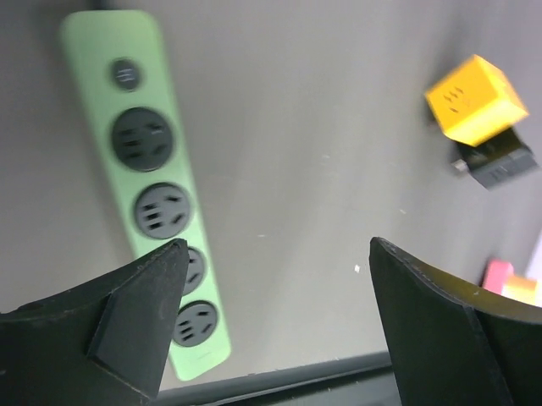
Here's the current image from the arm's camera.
If the wrist camera were remounted upside down, on which side of the green socket strip would the gripper show up in its photos, right or left?
left
If the picture were reflected across its vertical centre line, is the green socket strip then to the right or left of the yellow plug?
right
Suppose the yellow plug gets flicked horizontally so it crosses the whole picture before leaving. Does it go right or left?
left
If the green socket strip were moved to exactly where the yellow plug is, would it look bigger in the photo?
no
If this photo were converted to a disparity image with closer points shown lighter, which would be lighter, the green socket strip or the yellow plug?
the green socket strip
